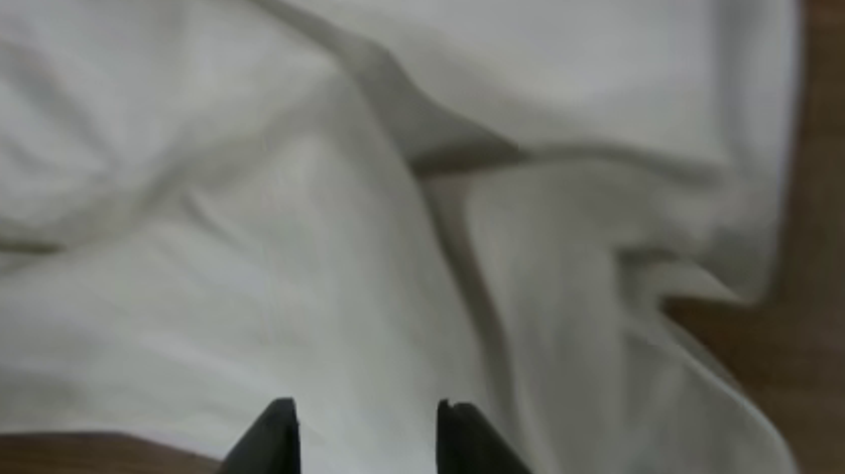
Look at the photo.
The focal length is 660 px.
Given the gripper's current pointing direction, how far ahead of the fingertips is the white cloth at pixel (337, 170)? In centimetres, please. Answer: Approximately 8.3 cm.
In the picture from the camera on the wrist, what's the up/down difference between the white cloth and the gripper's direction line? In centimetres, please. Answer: Offset is 0.6 cm up.
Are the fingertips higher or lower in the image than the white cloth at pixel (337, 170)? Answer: The fingertips are lower in the image.
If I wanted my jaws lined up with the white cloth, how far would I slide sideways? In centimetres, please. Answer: 1.2 cm to the left, more or less.
